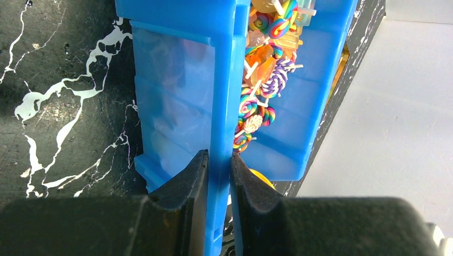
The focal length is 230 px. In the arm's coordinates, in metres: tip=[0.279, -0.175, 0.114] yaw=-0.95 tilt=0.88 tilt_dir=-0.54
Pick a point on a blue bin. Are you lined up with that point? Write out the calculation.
Blue bin: at (189, 32)
Spot straight below the gripper: (179, 134)
Offset right in the picture ≈ -0.004 m
Offset up in the picture ≈ 0.075 m
Picture right, in the arm's axes = (cos(yaw), sin(yaw)) = (cos(-0.95), sin(-0.95)) = (0.582, -0.813)
Picture up, in the arm's axes = (-sin(yaw), cos(yaw)) = (0.813, 0.582)
Move = offset right * picture right + offset up * picture up = -0.004 * (0.582, -0.813) + 0.075 * (0.813, 0.582) = (0.059, 0.047) m
New position = tip + move = (0.279, -0.175) + (0.059, 0.047) = (0.338, -0.128) m
Length of the move = sqrt(0.059^2 + 0.047^2) = 0.075 m
Lined up (within 0.02 m)? 0.075 >= 0.02, so no
